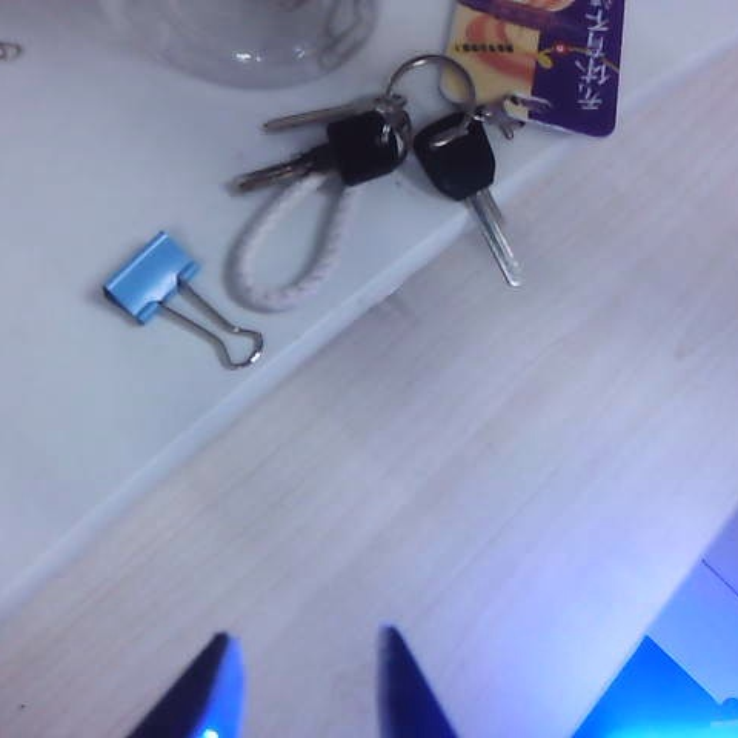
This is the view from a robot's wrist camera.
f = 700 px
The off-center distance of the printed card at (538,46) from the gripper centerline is 6.9 centimetres to the right.
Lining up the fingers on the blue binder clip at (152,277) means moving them 6.0 centimetres to the left and 0.2 centimetres up.
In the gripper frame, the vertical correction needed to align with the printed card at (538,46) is 5.8 centimetres up.
